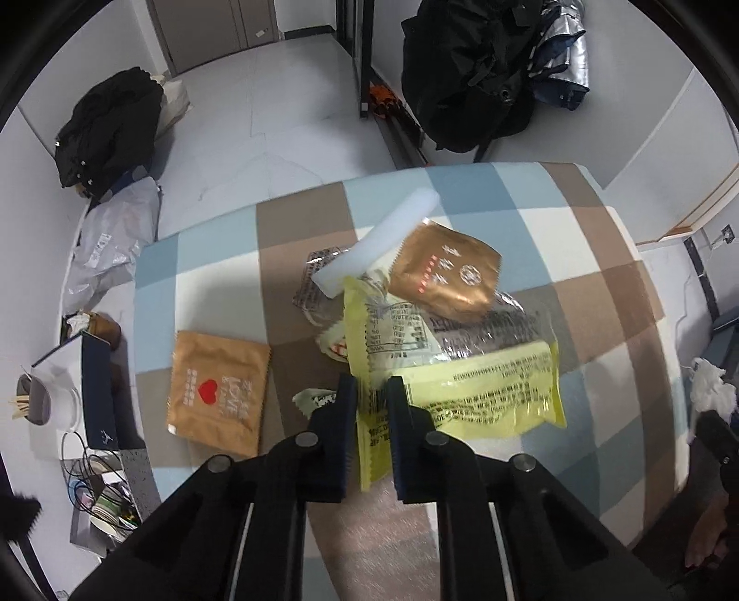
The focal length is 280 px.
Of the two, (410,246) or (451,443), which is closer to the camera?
(451,443)

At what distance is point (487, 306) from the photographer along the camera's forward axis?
14.7 cm

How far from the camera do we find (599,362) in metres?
0.15

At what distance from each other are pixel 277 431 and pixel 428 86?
0.48 m

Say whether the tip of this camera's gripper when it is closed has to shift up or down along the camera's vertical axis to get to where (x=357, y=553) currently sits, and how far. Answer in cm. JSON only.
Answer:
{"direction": "down", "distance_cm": 9.5}

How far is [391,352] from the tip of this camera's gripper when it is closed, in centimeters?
2.1

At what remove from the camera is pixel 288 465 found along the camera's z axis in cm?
6.5

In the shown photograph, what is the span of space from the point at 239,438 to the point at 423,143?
0.85 metres

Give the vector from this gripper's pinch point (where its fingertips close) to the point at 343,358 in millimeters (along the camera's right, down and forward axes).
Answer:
(-13, -12, 17)

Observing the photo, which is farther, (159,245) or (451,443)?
(159,245)

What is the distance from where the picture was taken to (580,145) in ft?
0.86

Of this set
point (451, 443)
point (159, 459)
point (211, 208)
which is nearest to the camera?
point (451, 443)

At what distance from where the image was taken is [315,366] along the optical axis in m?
0.15

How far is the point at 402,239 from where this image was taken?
0.540ft

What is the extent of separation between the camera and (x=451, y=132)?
14.69 inches

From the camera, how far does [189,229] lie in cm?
17.0

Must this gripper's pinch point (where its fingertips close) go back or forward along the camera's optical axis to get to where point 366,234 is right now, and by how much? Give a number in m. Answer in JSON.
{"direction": "forward", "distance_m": 0.039}

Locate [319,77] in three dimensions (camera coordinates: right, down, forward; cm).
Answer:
(-22.7, -109.5, 95.6)

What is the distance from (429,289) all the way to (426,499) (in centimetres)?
10.6

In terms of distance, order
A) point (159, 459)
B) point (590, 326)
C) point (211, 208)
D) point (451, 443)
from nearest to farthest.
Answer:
1. point (451, 443)
2. point (159, 459)
3. point (590, 326)
4. point (211, 208)

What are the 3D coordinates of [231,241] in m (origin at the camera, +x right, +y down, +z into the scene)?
(-0.090, -0.049, 0.167)

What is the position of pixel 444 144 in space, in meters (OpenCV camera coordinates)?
(0.131, -0.295, 0.418)

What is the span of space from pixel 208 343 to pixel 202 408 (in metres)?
0.04

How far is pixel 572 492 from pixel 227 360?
23.3 cm

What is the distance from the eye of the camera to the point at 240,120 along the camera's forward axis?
83.7 centimetres

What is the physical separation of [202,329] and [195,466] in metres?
0.08
